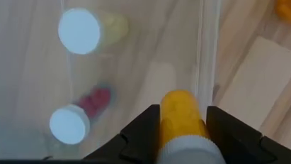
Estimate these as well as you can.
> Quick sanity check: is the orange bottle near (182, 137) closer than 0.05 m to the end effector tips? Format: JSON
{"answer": true}
